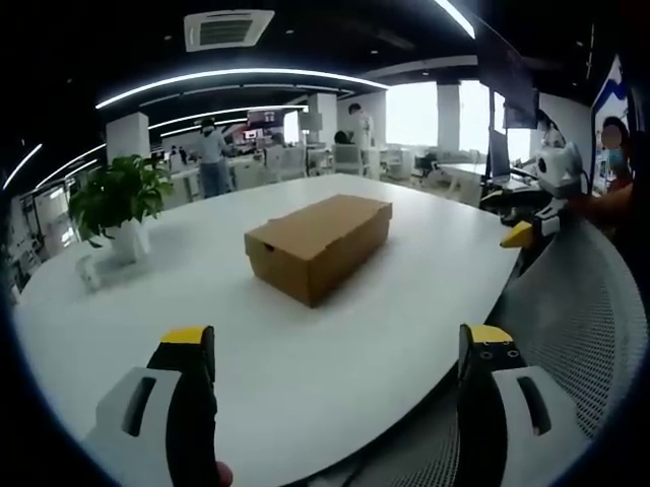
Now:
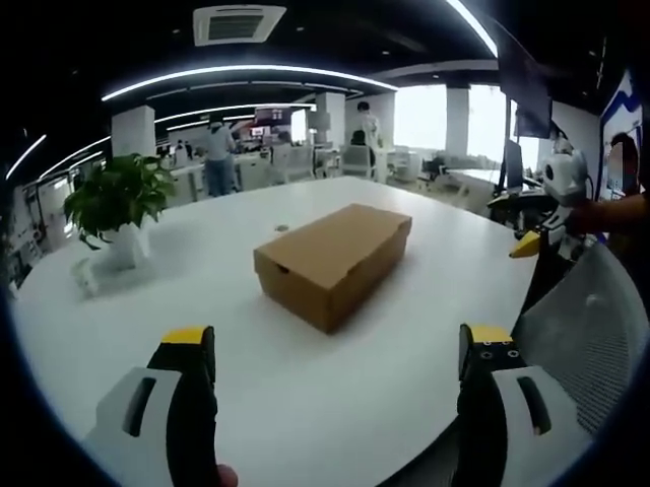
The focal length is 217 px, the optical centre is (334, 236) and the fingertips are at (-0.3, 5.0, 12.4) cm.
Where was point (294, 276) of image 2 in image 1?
[278, 253]
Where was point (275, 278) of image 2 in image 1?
[263, 258]
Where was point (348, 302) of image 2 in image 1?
[330, 279]
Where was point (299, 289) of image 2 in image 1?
[283, 266]
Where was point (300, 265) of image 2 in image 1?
[283, 243]
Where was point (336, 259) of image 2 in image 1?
[317, 237]
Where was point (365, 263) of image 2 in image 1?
[344, 240]
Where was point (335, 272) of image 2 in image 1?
[315, 248]
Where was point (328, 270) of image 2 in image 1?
[309, 247]
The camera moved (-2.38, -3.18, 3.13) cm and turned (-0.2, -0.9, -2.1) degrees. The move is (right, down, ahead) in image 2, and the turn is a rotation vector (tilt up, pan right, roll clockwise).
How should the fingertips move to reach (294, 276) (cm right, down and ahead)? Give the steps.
In image 1: (278, 253)
Lens distortion: small
Corrected for the turn = (278, 253) rotated by (0.2, 0.9, 2.1) degrees = (281, 250)
Disparity in y = 250 - 276 = -26 px
Pixels from centre = 250 - 236 = 14 px
Depth = (focal length * move down - pixels from centre * move ahead) / disparity = (217 * (-3.18) - 14 * 3.13) / (-26) = (-690.06 - 43.82) / (-26) = -733.88 / (-26) = 28.2 cm
Right of the camera ~ -5.3 cm
Down from the camera ~ 5.4 cm
From the fingertips = (right, down, depth) - fingertips = (-5.3, 5.4, 28.2) - (-0.3, 5.0, 12.4) = (-5.0, 0.4, 15.8) cm
Between the fingers? no
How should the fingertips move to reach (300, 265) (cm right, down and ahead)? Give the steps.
In image 1: (283, 243)
Lens distortion: small
Corrected for the turn = (283, 243) rotated by (0.2, 0.9, 2.1) degrees = (286, 240)
Disparity in y = 240 - 265 = -25 px
Pixels from centre = 240 - 236 = 4 px
Depth = (focal length * move down - pixels from centre * move ahead) / disparity = (217 * (-3.18) - 4 * 3.13) / (-25) = (-690.06 - 12.52) / (-25) = -702.58 / (-25) = 28.1 cm
Right of the camera ~ -4.5 cm
Down from the camera ~ 3.9 cm
From the fingertips = (right, down, depth) - fingertips = (-4.5, 3.9, 28.1) - (-0.3, 5.0, 12.4) = (-4.2, -1.1, 15.7) cm
Between the fingers? no
